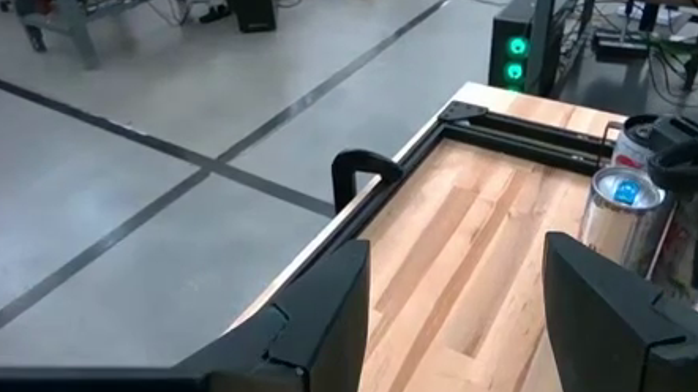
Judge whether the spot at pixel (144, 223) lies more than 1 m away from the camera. Yes
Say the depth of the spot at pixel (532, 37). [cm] 183.9 cm
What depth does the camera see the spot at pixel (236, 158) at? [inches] 92.8 in
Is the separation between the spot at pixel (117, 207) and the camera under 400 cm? Yes
